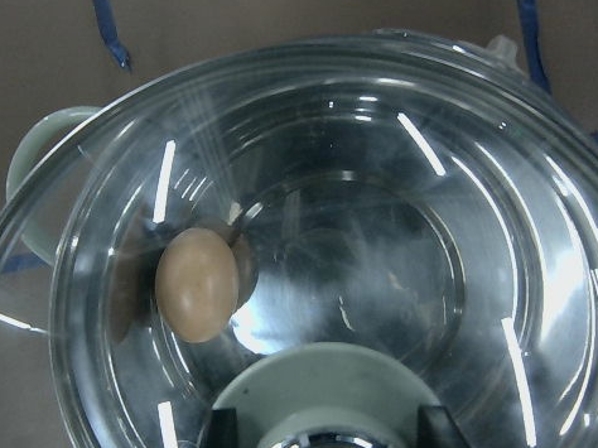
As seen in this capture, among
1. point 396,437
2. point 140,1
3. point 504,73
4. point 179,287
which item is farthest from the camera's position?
point 140,1

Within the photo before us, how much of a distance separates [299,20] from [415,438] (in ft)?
0.852

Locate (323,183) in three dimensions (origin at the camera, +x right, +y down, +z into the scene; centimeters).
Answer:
(1.2, -2.0, 28.6)

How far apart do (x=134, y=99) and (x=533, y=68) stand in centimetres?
24.3

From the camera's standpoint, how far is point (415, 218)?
295mm

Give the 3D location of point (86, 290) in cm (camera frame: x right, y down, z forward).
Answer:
(-8.4, 2.7, 23.0)

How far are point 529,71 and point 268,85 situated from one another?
0.199 m

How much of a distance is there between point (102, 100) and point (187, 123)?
16.3 cm

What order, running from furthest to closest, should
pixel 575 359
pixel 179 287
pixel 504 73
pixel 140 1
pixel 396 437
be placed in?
pixel 140 1 → pixel 179 287 → pixel 575 359 → pixel 504 73 → pixel 396 437

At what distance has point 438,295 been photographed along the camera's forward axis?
0.302m

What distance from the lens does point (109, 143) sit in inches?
7.89

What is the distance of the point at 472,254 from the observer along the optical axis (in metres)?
0.290

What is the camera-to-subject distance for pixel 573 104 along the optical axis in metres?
0.339

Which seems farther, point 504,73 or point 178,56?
point 178,56

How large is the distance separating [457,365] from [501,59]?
15.2cm

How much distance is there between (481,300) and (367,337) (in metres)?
0.060

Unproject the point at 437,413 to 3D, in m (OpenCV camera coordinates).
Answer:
(0.035, 0.048, 0.148)

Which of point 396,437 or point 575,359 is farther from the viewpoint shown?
point 575,359

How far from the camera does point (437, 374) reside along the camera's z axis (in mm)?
304

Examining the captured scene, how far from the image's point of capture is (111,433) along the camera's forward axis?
23.7 centimetres

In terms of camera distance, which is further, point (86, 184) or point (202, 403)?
point (202, 403)

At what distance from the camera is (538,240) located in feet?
0.839

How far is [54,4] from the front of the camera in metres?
0.347
